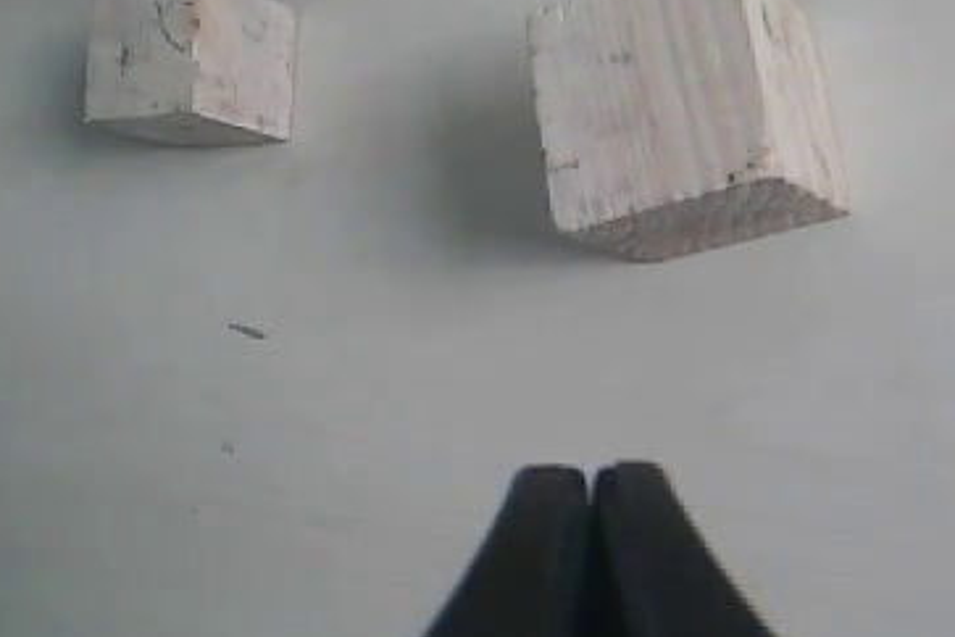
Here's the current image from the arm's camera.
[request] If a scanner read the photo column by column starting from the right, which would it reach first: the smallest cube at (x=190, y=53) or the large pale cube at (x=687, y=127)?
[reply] The large pale cube.
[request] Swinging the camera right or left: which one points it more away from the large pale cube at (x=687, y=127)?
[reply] Left.
